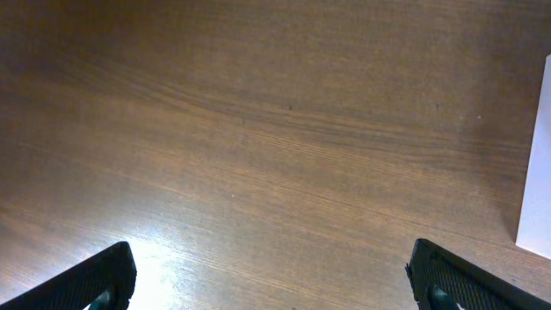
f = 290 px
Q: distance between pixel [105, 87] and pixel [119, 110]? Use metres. 0.041
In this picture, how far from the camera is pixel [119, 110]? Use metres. 0.382
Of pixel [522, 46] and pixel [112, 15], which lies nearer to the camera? pixel [522, 46]
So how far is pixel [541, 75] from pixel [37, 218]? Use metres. 0.637
